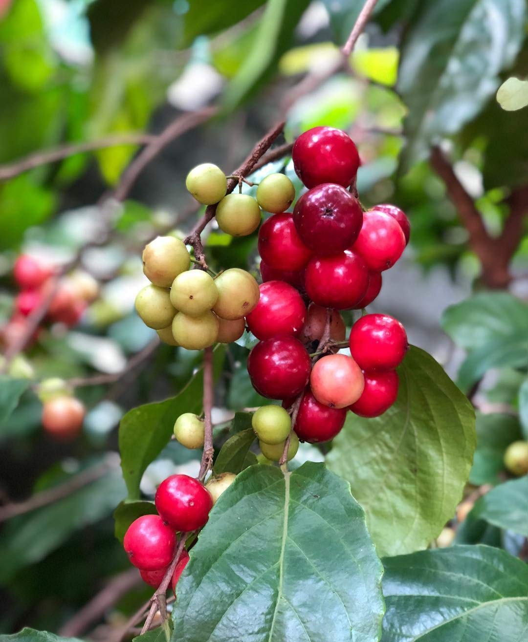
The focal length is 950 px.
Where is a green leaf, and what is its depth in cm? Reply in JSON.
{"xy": [409, 458], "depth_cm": 33.1}
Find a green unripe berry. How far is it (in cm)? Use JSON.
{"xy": [235, 294], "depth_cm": 28.5}
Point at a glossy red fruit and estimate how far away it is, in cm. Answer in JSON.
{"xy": [325, 157], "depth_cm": 29.2}
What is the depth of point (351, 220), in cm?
28.3
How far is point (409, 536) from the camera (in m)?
0.324
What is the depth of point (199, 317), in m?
0.289
